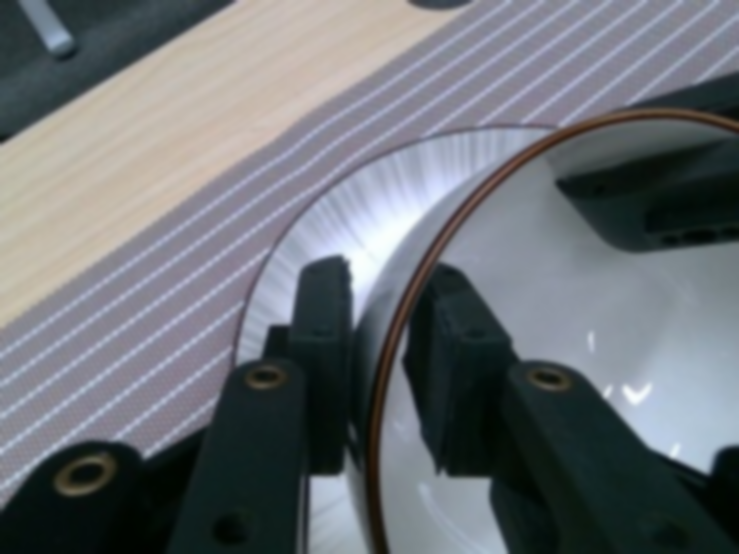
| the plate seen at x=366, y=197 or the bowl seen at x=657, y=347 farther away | The plate. |
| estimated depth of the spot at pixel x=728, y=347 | 5.8 in. |
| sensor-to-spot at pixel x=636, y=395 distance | 6.0 in. |
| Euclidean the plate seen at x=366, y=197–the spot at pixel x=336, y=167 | 1.8 in. |
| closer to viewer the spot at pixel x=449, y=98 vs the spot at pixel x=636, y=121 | The spot at pixel x=636, y=121. |
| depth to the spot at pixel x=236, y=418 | 2.3 in. |
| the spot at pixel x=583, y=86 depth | 9.5 in. |
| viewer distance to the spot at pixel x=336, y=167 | 9.1 in. |
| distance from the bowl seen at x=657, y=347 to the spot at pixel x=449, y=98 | 5.9 in. |
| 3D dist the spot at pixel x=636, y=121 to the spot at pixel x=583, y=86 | 6.8 in. |
